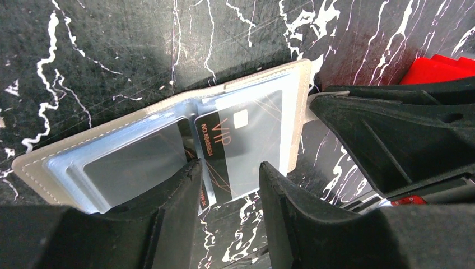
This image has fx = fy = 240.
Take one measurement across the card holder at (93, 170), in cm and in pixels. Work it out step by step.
Actual span ≈ 16.4 cm
Edges: (43, 198), (303, 116)
Span in the image = √((303 - 43)² + (198 - 116)²) = 273 px
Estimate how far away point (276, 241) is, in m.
0.091
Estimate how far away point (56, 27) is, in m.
0.086
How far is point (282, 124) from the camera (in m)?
0.166
